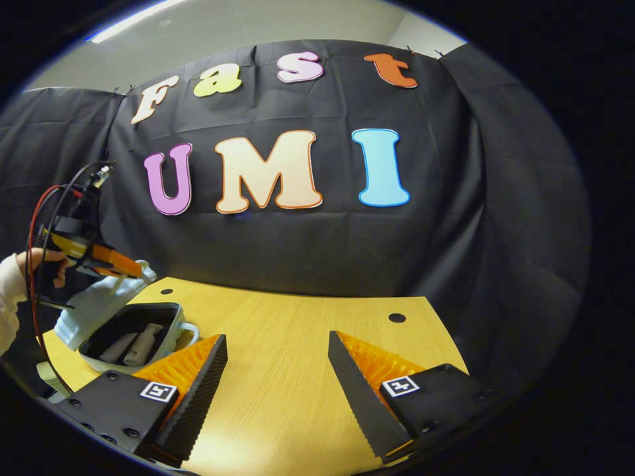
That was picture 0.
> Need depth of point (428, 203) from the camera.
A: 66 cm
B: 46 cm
A
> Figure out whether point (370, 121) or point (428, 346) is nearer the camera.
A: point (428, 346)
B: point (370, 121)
A
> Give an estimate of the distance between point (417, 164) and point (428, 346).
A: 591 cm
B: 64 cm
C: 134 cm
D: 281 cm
B
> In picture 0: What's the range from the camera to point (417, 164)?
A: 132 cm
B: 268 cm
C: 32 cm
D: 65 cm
D
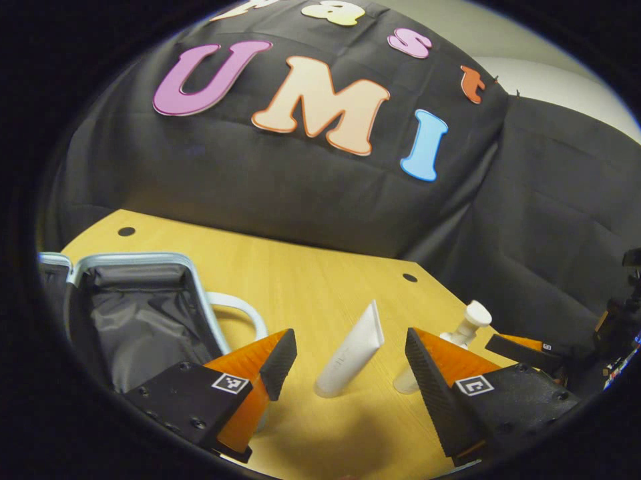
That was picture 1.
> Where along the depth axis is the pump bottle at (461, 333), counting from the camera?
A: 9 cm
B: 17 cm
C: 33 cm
B
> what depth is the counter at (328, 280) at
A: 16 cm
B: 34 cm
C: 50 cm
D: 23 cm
C
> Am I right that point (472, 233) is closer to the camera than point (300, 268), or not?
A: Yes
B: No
B
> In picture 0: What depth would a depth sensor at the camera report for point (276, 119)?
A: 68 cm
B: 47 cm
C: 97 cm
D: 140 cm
A
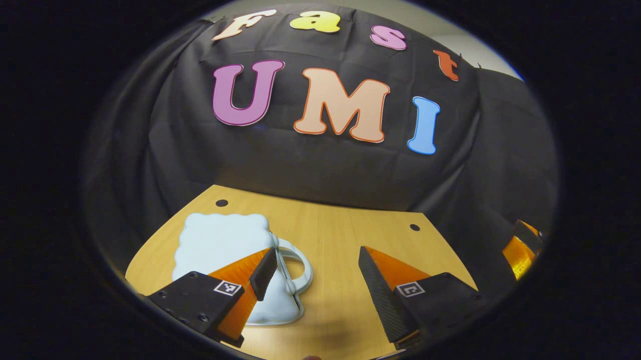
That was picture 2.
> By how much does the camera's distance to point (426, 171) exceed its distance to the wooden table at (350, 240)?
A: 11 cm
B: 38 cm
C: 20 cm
A
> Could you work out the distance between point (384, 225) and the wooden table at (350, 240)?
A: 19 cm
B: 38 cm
A
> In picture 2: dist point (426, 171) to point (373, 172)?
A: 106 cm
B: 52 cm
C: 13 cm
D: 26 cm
D
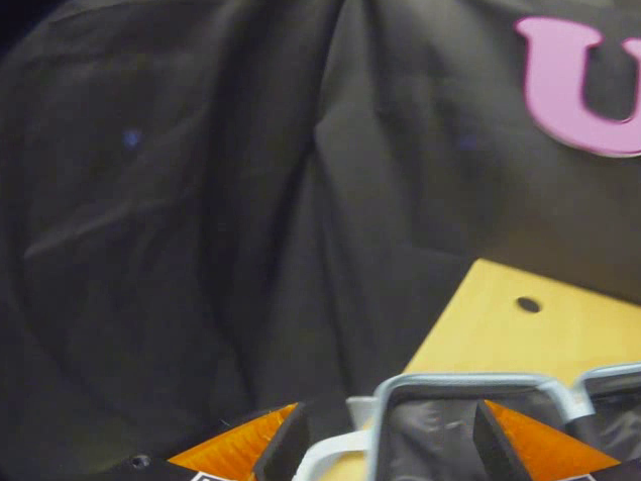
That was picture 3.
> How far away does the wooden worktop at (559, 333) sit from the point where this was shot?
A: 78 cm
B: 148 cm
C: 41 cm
C
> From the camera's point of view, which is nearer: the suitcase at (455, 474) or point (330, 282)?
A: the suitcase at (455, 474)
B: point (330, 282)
A
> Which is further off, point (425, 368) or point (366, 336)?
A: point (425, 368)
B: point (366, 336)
B
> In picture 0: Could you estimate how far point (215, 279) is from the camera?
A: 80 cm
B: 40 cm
A
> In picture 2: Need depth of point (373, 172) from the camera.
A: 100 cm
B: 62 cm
B
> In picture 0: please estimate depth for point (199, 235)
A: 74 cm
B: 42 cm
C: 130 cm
A
